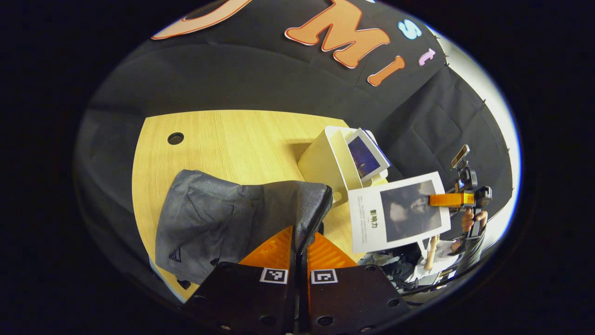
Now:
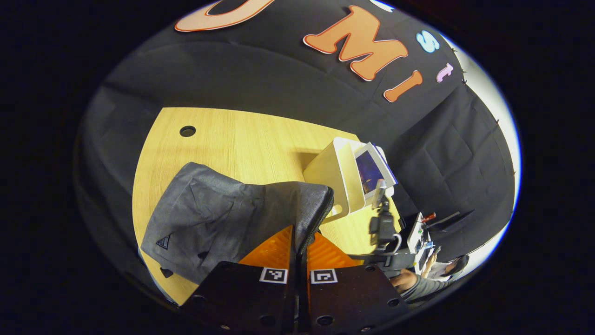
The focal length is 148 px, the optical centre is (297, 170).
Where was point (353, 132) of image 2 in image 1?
[340, 117]
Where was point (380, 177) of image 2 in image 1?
[373, 160]
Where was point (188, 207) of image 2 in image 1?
[190, 217]
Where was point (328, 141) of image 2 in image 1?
[318, 130]
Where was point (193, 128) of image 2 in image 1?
[181, 134]
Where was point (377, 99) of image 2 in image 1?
[361, 84]
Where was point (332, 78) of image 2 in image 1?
[315, 68]
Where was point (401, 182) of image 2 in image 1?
[393, 162]
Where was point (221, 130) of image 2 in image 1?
[209, 132]
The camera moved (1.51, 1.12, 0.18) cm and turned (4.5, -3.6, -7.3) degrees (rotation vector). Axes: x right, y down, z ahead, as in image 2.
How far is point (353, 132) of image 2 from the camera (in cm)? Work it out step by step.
Match in image 1: (340, 117)
Lens distortion: too large to triangulate
Estimated depth ≈ 94.8 cm
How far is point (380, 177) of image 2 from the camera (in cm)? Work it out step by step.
Match in image 1: (373, 160)
Lens distortion: too large to triangulate
Estimated depth ≈ 42.2 cm
